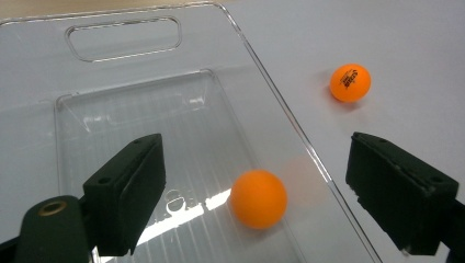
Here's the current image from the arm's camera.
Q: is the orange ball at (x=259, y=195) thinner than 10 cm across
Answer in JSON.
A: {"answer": true}
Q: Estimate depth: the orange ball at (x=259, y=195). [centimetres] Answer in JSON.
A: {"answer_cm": 15.7}
